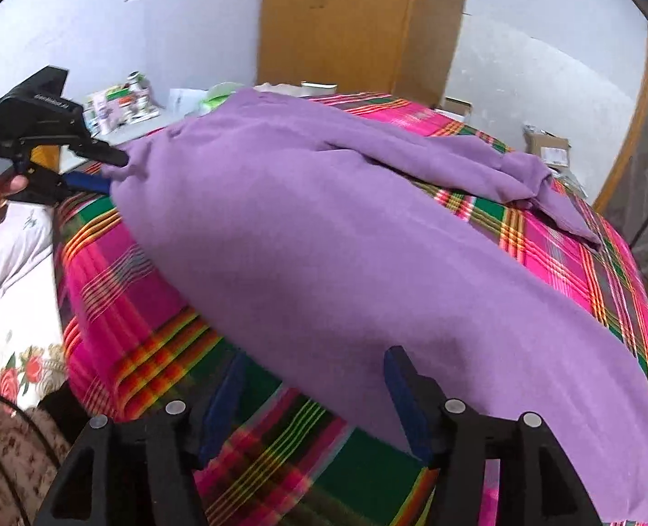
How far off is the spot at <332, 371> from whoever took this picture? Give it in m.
0.119 m
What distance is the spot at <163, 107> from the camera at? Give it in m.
1.005 m
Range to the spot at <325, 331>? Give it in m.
0.128 m
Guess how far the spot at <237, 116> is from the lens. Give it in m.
0.295 m
